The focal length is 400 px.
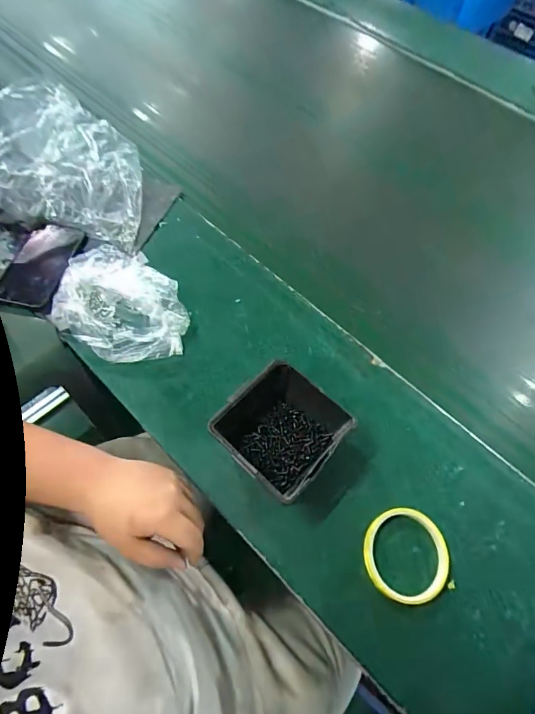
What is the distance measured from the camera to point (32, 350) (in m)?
0.52

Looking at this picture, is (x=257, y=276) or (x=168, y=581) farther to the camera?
(x=257, y=276)

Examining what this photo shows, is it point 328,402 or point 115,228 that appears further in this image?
point 115,228

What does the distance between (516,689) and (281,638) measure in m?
0.26

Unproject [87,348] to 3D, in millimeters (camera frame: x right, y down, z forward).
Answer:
(-231, -11, 512)

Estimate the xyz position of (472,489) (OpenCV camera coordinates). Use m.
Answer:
(0.241, 0.156, 0.470)

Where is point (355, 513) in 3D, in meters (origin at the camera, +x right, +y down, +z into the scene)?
(0.099, 0.175, 0.446)

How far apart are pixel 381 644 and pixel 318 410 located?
0.24 m

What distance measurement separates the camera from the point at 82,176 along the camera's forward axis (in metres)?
0.64

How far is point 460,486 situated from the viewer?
471mm

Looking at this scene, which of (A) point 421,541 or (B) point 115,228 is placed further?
(B) point 115,228

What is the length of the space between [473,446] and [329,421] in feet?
0.62

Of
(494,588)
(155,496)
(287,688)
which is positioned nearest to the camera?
(155,496)

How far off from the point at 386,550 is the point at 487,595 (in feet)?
0.36

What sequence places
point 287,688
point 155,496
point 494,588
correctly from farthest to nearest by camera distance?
1. point 287,688
2. point 494,588
3. point 155,496

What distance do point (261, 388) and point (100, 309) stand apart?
0.25m

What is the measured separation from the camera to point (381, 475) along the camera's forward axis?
0.47 metres

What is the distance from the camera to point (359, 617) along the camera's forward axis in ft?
1.33

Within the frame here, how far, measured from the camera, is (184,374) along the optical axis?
1.718 ft

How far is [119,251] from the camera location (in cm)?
57.6

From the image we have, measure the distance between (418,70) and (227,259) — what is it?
40.50 inches

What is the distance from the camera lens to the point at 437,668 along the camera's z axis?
38.3 centimetres

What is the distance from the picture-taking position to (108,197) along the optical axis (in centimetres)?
65.5
